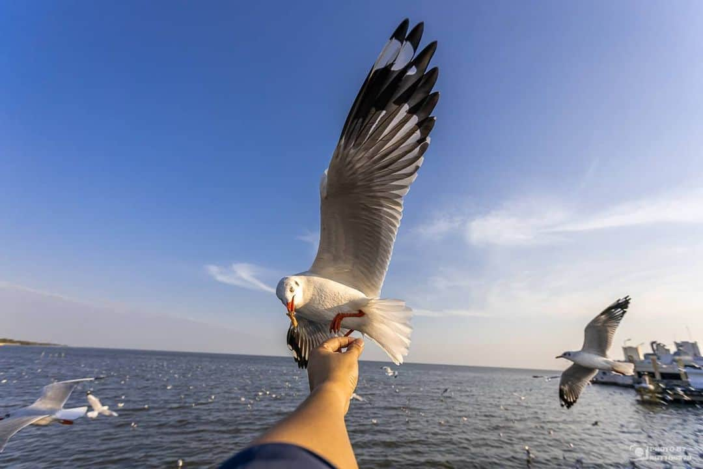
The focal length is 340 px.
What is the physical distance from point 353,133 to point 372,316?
6.32 ft

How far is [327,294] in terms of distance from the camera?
3.51 meters

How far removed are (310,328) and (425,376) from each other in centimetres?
6297

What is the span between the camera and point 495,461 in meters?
10.5

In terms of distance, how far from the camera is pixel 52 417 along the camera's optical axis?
8000mm

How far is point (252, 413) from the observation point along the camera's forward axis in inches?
605

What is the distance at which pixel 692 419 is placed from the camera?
20125 millimetres

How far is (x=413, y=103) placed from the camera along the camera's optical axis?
10.6 ft

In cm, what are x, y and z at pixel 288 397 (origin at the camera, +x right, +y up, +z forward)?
(-393, -1006, 2089)

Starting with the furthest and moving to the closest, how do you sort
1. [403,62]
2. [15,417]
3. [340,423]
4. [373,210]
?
1. [15,417]
2. [373,210]
3. [403,62]
4. [340,423]

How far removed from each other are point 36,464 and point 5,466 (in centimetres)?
64

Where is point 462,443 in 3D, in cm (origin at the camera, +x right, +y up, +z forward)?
(402, -755, 1220)

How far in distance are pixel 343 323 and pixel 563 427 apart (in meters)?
18.4

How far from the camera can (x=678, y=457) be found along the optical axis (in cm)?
1194

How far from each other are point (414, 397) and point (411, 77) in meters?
25.1

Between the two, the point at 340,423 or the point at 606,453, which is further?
the point at 606,453

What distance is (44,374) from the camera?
29.8 m

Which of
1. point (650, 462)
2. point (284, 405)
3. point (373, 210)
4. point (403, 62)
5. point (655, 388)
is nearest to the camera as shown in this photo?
point (403, 62)

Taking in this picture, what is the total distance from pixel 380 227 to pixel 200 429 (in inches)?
491

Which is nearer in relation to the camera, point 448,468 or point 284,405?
point 448,468

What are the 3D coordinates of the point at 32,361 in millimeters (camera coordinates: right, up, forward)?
(-48708, -19314, 51438)

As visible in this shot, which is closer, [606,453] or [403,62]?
[403,62]

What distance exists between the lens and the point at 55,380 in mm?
24812
